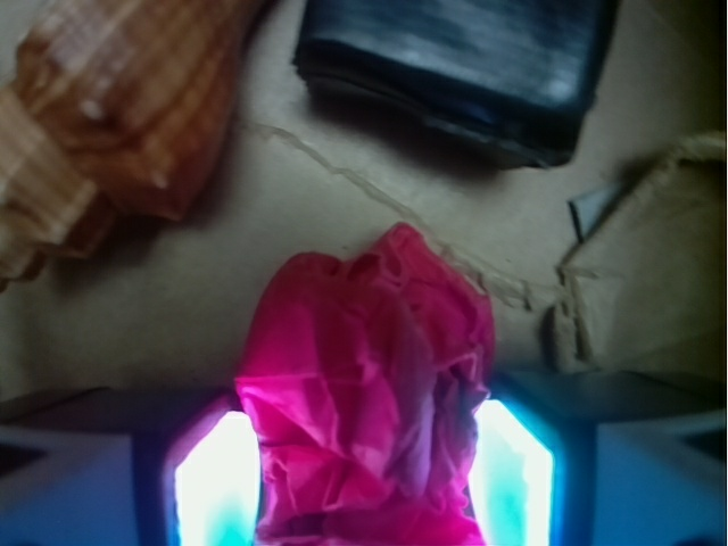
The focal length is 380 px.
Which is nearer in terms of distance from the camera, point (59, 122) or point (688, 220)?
point (59, 122)

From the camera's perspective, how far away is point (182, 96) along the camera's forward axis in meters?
0.042

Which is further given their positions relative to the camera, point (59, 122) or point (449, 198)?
point (449, 198)

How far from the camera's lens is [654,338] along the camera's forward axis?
0.253ft

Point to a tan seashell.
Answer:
(102, 126)

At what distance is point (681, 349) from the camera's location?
0.254ft

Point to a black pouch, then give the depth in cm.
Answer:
[455,56], 4.6 cm

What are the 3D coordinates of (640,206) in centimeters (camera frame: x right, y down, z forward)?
(5.6, -1.4, 6.7)

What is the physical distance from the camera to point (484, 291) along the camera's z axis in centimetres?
7.6

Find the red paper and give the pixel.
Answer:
(370, 375)

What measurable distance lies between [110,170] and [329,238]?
0.129 feet

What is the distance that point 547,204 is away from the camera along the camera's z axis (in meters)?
0.074

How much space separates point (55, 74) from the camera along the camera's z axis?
1.38 inches

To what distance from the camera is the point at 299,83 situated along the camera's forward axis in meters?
0.068

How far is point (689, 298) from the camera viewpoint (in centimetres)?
7.5

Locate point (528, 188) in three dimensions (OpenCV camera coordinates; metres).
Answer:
(0.036, -0.018, 0.073)

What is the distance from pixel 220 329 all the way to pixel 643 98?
0.318 feet

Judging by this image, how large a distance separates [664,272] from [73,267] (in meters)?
0.120
